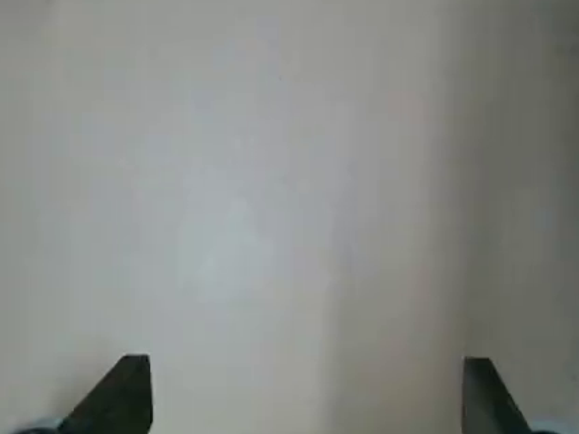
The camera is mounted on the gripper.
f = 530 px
Give the depth of the surface at 298,344 relative to the camera. Tell me briefly.

About 65.0 centimeters.

what is distance of the surface at 462,10 to the camera
Tell me briefly.

I'd say 53.7 centimeters.

Need depth of the surface at 458,183 from the camera. Tell me briefly.

Around 58.0 centimeters.

How far is the surface at 185,310 from where the picture was taken? Tell me briefly.

The surface at 185,310 sits about 65.9 centimeters away.

